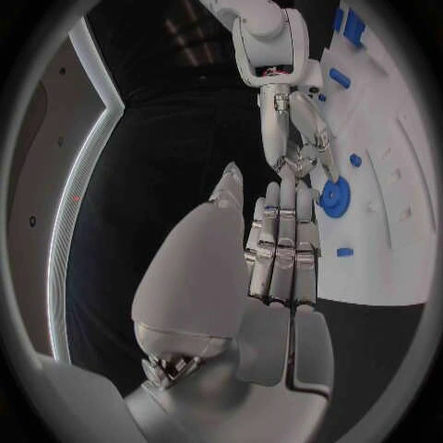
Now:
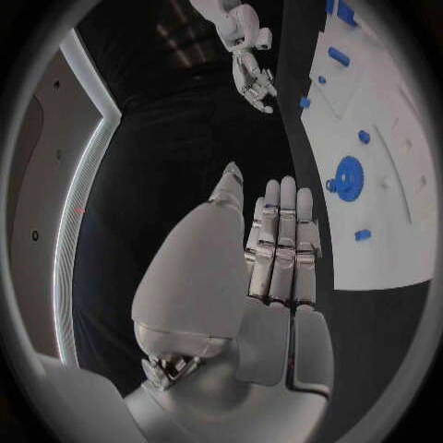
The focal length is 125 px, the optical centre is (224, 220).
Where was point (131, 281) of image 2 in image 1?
[127, 273]
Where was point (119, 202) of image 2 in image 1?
[118, 195]
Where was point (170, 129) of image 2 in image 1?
[172, 127]
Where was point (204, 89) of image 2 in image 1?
[208, 90]
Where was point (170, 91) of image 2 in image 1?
[174, 89]
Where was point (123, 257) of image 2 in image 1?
[119, 249]
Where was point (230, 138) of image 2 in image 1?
[230, 142]
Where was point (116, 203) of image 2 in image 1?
[115, 195]
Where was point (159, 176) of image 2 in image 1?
[159, 173]
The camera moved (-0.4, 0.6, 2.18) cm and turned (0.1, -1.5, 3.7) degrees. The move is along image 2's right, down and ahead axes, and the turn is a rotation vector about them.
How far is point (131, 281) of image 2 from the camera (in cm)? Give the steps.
Match in image 1: (127, 273)
Lens distortion: too large to triangulate
Estimated depth ≈ 54.3 cm
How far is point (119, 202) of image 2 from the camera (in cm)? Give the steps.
Match in image 1: (118, 195)
Lens distortion: too large to triangulate
Estimated depth ≈ 69.3 cm
